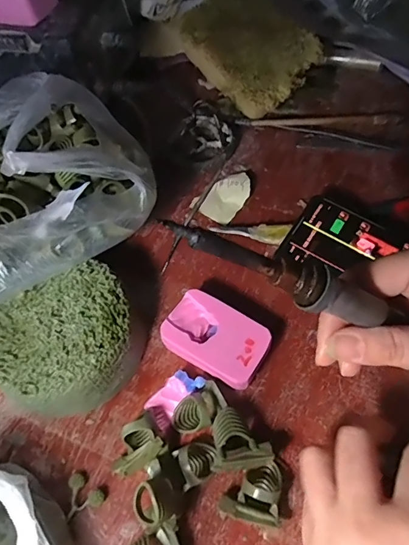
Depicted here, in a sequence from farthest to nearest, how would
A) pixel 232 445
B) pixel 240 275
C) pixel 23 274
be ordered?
pixel 240 275 → pixel 23 274 → pixel 232 445

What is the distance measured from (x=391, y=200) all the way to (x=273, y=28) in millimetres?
201

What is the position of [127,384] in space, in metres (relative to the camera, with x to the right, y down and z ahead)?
(-0.054, 0.080, 0.300)

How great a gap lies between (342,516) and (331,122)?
33.5cm

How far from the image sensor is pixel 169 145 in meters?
0.41

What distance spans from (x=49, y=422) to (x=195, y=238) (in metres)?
0.20

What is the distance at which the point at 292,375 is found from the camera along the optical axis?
294mm

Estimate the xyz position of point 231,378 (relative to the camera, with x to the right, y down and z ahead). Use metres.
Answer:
(0.018, 0.069, 0.275)

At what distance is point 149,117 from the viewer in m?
0.43

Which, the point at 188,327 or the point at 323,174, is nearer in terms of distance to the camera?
the point at 188,327

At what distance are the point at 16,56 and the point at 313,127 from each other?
0.921 ft

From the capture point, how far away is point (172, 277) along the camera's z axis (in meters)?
0.34

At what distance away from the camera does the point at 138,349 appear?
0.31 meters

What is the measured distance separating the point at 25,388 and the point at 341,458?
190 millimetres

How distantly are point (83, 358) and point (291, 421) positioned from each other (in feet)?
0.47

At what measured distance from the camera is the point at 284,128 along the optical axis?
411mm

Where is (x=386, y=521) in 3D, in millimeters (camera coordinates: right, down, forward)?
(82, 112, 186)

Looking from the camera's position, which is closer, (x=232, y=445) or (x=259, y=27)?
(x=232, y=445)

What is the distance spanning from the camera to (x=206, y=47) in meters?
0.41

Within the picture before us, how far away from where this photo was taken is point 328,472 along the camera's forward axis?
8.70 inches

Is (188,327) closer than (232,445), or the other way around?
(232,445)

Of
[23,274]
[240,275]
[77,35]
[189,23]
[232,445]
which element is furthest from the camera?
[189,23]

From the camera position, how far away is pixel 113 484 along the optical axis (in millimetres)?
268
